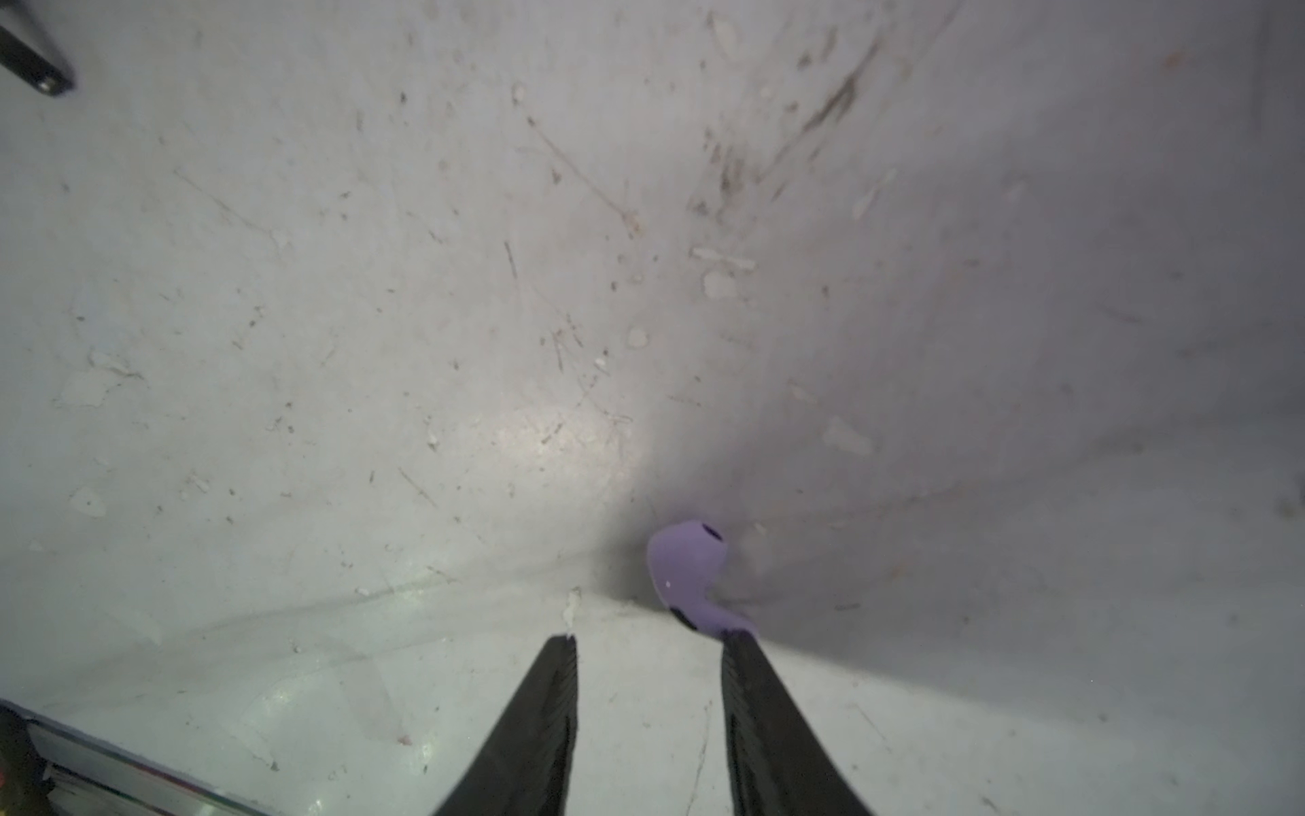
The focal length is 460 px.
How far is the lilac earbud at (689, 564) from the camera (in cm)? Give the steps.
True span ≈ 2.7 cm
Opposite edges: (675, 524), (714, 636)
Span in the image = √((714 − 675)² + (636 − 524)²) = 119 px
Distance = focal length × true span ÷ span in the image = 460 × 2.7 ÷ 119 = 10.4 cm
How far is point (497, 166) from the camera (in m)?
0.09
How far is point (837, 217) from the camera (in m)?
0.08
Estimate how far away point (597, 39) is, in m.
0.08
